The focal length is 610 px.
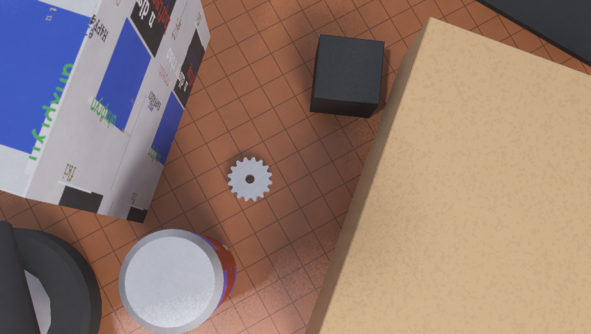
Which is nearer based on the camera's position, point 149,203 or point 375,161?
point 375,161

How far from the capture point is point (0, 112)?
23.0 centimetres

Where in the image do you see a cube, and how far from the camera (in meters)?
(347, 76), 0.416 meters

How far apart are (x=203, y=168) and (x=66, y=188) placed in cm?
18.5

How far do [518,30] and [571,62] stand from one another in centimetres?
4.8

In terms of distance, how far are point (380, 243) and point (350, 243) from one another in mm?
18

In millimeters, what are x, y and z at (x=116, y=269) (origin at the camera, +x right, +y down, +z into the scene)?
(-128, 74, 436)

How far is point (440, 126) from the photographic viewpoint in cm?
37.6

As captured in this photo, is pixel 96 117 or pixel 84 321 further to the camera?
pixel 84 321

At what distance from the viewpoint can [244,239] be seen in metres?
0.44

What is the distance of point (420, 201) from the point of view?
369 mm

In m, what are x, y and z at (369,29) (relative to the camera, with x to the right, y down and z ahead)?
(0.057, -0.106, 0.469)

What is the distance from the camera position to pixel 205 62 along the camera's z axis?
1.508 ft

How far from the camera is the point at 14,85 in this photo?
9.13 inches

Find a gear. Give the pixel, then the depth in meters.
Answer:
(247, 171), 0.442 meters

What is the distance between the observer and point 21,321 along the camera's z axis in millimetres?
326

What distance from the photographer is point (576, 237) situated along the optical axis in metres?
0.37

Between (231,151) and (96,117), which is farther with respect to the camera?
(231,151)

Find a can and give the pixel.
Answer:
(175, 280)

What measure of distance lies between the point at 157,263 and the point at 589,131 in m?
0.27
